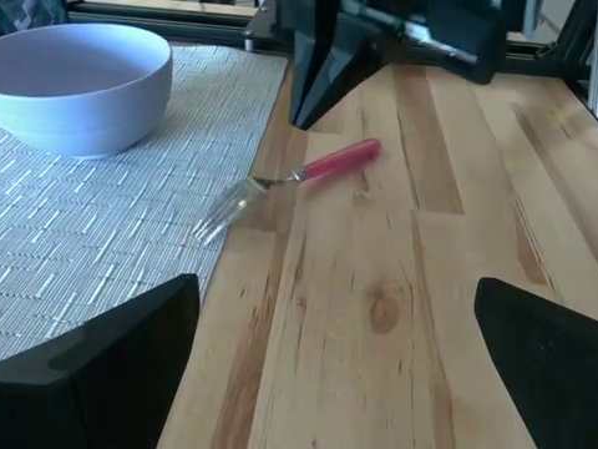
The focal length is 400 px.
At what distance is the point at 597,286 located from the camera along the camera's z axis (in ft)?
0.862

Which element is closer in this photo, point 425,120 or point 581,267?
point 581,267

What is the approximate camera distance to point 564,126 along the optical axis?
0.424m

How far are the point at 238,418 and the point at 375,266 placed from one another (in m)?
0.129

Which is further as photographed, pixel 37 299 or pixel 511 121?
pixel 511 121

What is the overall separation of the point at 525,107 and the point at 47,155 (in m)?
0.492

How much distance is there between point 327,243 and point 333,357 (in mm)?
88

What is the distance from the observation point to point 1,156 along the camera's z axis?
348 millimetres

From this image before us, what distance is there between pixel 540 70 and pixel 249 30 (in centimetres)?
38.7

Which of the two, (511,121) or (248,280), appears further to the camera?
(511,121)

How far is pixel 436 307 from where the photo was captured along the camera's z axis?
248 millimetres

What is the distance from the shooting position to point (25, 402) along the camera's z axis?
5.0cm

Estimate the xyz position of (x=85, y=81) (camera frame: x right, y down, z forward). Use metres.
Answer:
(-0.203, -0.136, 0.387)

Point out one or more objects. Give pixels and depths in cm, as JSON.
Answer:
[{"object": "bowl", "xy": [66, 84], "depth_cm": 38.0}, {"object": "fork", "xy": [303, 173], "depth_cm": 33.6}]

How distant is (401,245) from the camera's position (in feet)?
0.940

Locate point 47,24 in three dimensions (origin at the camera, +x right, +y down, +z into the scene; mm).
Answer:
(-294, -234, 477)

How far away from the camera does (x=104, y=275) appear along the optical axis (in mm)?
259

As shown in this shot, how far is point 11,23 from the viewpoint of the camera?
17.92 inches
